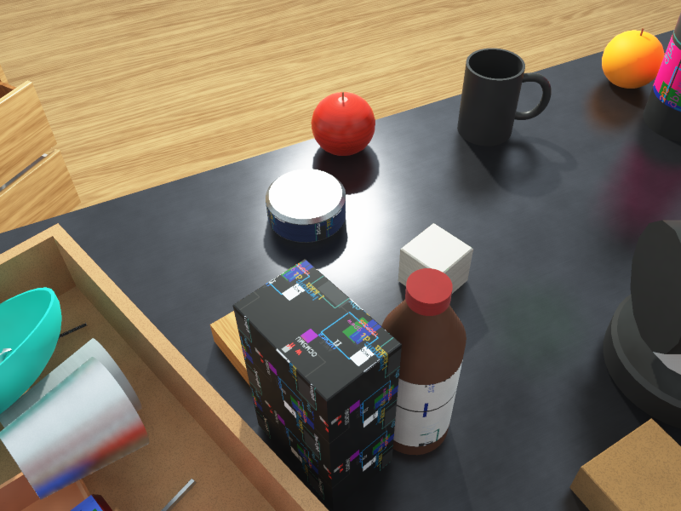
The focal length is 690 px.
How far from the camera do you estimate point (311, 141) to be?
0.833 m

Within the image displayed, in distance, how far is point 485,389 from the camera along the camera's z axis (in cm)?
59.8

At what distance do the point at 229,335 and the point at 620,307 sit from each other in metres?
0.350

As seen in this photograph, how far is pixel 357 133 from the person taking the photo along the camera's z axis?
770 millimetres

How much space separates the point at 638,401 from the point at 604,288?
0.434 ft

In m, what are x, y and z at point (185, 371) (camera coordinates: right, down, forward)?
(-0.120, 0.089, 0.528)

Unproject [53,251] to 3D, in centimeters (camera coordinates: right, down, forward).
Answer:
(-26.8, -0.4, 63.9)

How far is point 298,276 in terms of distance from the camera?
18.58 inches

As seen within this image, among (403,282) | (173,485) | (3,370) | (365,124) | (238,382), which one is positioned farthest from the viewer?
(365,124)

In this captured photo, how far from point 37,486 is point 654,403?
0.470 meters

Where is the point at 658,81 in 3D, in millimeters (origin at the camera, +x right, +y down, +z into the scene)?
(376, -206, 810)

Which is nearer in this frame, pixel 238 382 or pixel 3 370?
pixel 3 370

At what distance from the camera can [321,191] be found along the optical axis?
0.722 meters

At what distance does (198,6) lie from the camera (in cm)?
248.5

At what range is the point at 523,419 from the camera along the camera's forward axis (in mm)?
578

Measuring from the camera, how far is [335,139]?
77.1cm

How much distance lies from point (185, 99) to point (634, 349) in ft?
5.815

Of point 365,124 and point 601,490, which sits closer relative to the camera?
point 601,490

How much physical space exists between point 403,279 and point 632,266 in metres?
0.209

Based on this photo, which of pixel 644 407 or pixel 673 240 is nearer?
pixel 673 240

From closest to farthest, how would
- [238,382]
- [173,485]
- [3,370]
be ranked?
[3,370] → [173,485] → [238,382]

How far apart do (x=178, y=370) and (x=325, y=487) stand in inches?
5.61

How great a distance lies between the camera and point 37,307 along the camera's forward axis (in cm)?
59.9
